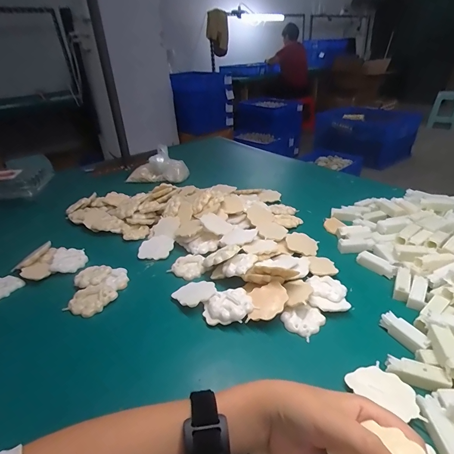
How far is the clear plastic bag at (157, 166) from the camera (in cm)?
93.9
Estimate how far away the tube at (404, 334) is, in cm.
40.2
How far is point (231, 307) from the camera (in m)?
0.443
